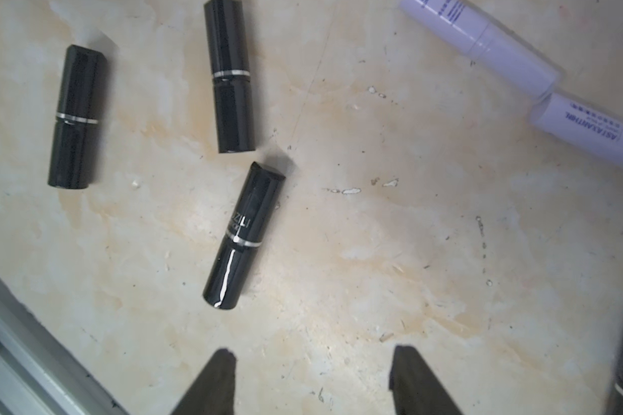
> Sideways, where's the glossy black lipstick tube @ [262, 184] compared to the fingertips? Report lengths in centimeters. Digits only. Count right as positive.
-2.7
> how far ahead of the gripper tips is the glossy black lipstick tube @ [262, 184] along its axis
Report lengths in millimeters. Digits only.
89
